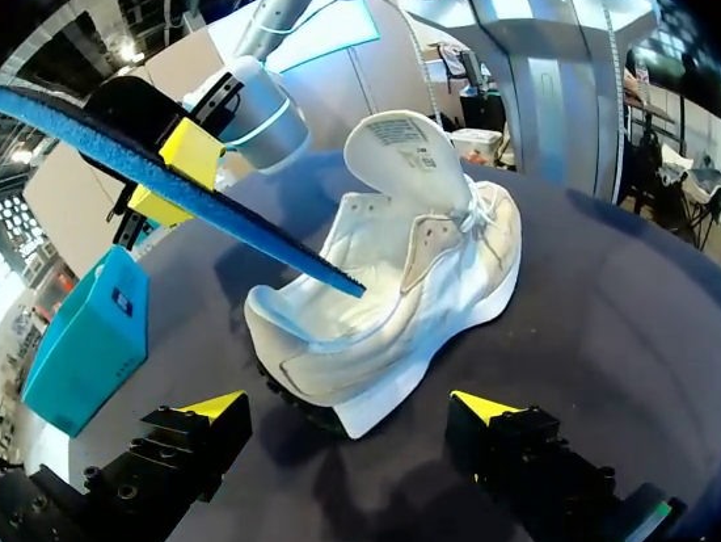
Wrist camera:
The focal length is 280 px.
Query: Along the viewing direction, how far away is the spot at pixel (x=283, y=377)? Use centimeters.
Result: 14.5
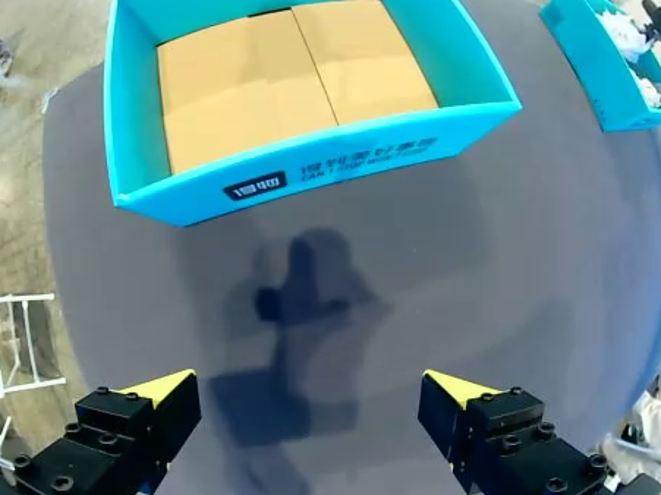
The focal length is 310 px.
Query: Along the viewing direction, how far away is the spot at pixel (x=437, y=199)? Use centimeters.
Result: 36.8
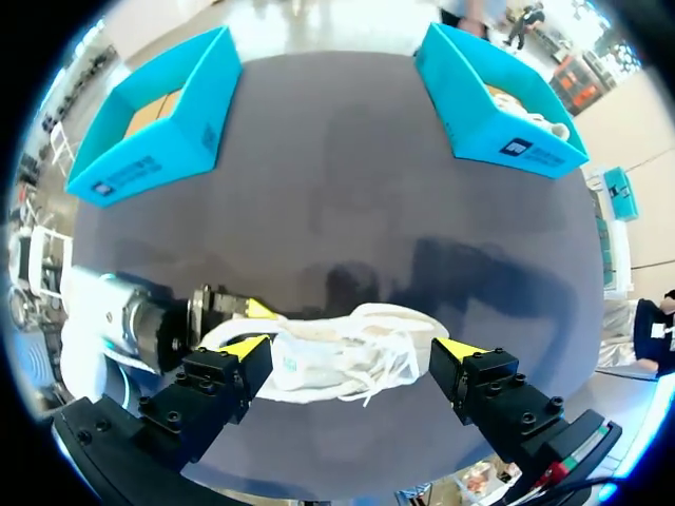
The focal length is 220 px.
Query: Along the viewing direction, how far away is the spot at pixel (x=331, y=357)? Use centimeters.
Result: 19.6
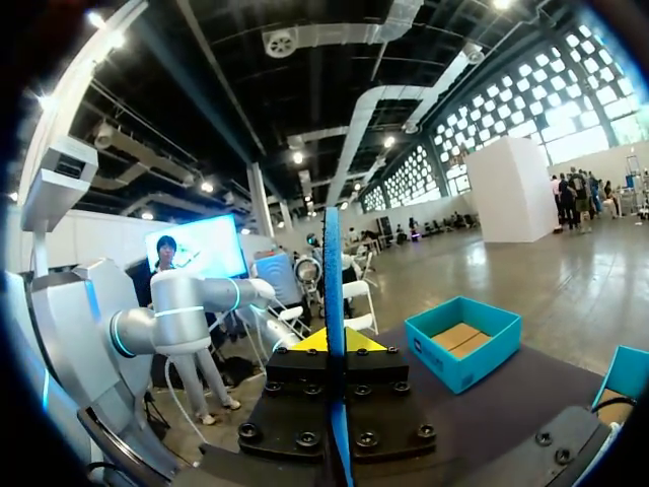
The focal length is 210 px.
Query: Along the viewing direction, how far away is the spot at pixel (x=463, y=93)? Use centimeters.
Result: 467.6
